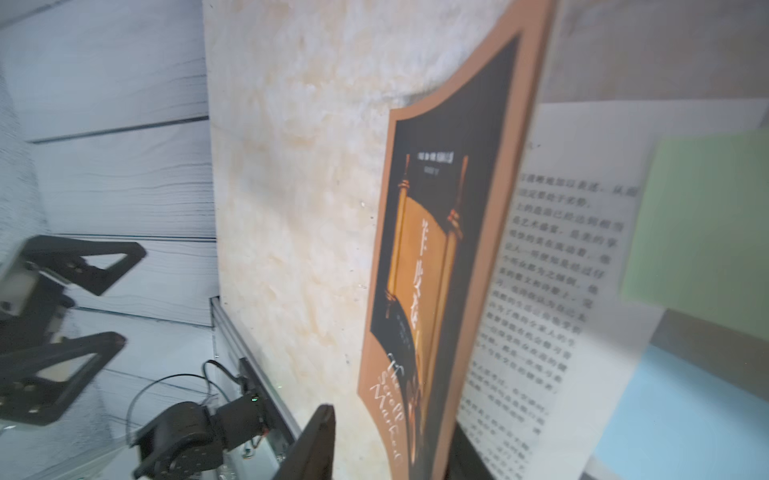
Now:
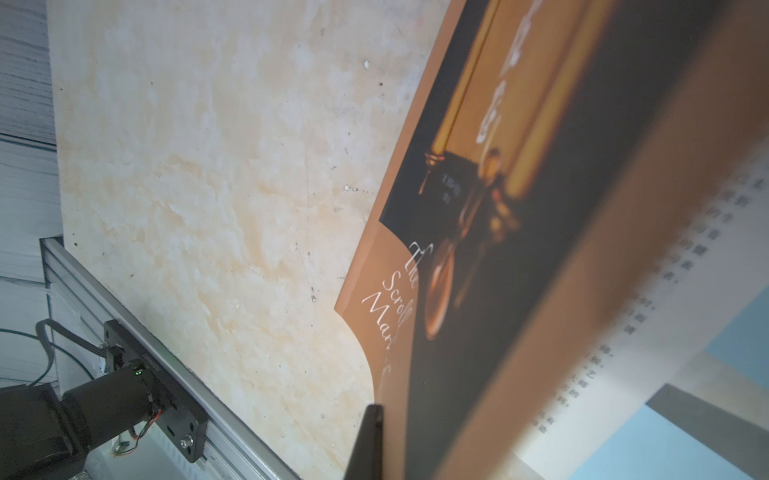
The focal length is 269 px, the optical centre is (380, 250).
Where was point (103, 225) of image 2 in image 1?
[238, 293]
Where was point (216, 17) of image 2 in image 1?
[286, 171]
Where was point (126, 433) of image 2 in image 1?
[248, 443]
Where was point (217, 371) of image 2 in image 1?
[298, 406]
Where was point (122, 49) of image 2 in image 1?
[244, 187]
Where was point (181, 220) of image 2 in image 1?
[274, 295]
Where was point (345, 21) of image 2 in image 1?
[348, 177]
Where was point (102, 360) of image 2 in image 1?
[237, 386]
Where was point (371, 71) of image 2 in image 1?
[365, 208]
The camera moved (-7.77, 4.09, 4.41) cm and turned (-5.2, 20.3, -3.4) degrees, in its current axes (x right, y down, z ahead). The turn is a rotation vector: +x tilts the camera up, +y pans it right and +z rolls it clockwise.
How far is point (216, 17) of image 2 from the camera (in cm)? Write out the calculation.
Same point in image 1: (286, 171)
Lens distortion: small, but non-square pixels can throw off triangulation
Estimated depth ≈ 19.4 cm
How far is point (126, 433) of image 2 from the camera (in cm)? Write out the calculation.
Same point in image 1: (248, 443)
Lens distortion: small, but non-square pixels can throw off triangulation
Estimated depth ≈ 30.4 cm
